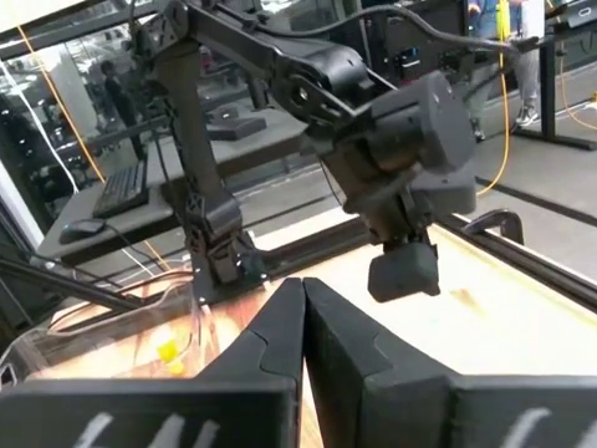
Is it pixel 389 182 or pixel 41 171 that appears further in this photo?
pixel 41 171

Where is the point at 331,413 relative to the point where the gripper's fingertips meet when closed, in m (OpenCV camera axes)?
(0.004, 0.017, -0.034)

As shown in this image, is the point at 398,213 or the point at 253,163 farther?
the point at 253,163

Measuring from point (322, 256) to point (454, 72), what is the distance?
202.8 centimetres

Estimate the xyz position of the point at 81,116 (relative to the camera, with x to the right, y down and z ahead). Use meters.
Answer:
(-1.882, -0.933, 3.337)

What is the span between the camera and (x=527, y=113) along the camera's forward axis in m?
3.534

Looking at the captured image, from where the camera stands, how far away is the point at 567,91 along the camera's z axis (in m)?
3.927

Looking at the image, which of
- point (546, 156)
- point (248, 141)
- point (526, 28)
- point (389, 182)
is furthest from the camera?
point (546, 156)

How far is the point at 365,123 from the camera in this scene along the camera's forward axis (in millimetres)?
371

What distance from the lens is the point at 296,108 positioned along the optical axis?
0.393m

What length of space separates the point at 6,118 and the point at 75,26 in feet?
3.138

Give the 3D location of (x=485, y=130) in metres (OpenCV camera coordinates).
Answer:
(1.635, -0.826, 3.656)

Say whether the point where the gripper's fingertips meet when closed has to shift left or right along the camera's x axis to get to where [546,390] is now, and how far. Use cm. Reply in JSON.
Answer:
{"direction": "right", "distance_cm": 1.9}

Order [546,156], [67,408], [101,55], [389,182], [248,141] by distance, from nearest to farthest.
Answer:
[67,408] < [389,182] < [248,141] < [546,156] < [101,55]

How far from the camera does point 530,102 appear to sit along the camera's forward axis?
362.6 cm

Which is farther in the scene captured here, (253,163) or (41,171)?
(41,171)

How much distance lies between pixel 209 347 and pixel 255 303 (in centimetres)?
10.5

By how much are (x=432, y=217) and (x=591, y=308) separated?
8.37 inches

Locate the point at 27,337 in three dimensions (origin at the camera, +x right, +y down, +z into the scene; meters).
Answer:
(-0.366, 0.154, 0.514)

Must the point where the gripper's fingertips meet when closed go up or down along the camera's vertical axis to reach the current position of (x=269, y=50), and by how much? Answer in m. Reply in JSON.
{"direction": "up", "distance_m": 0.192}

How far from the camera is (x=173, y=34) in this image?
1.502 ft

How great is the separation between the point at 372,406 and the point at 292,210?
119.15 inches

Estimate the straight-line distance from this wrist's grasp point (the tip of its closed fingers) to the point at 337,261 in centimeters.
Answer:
58.6

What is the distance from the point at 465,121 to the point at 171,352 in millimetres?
462

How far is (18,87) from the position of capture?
3.116m

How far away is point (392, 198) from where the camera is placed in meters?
0.409

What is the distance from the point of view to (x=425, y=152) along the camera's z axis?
345 mm
